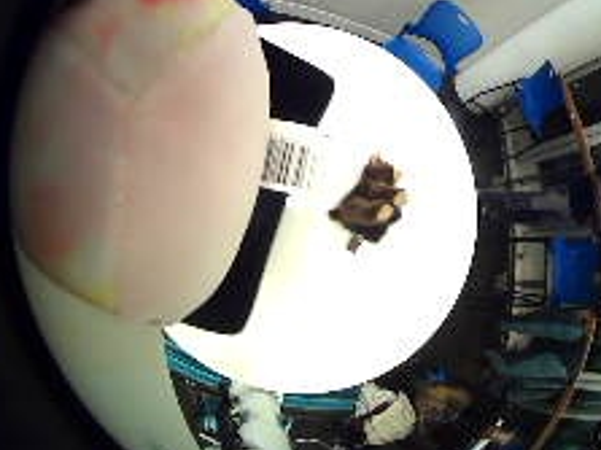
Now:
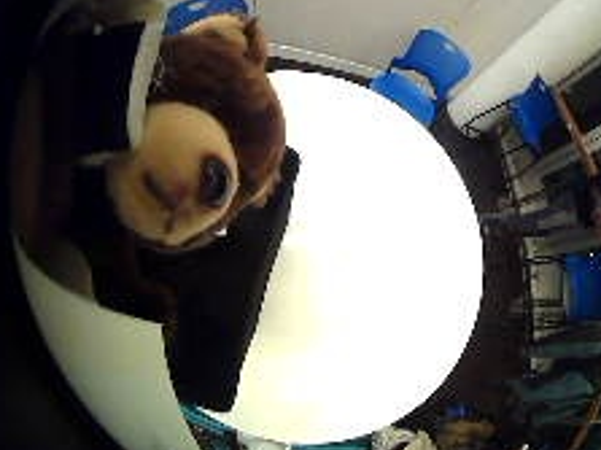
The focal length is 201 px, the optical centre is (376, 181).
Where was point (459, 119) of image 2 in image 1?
[465, 93]
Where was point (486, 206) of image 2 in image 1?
[481, 181]
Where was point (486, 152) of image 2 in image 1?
[488, 128]
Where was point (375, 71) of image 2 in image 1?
[385, 36]
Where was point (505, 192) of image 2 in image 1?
[500, 170]
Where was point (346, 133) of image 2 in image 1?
[360, 87]
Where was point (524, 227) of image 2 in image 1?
[515, 207]
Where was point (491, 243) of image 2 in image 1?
[484, 218]
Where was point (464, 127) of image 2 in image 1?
[470, 101]
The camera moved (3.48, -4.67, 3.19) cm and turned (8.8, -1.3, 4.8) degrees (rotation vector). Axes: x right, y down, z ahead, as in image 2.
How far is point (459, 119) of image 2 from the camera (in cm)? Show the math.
Match in image 1: (465, 93)
Lens distortion: too large to triangulate
Depth: about 207.9 cm
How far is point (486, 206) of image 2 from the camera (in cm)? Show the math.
Match in image 1: (481, 181)
Lens distortion: too large to triangulate
Depth: about 195.7 cm
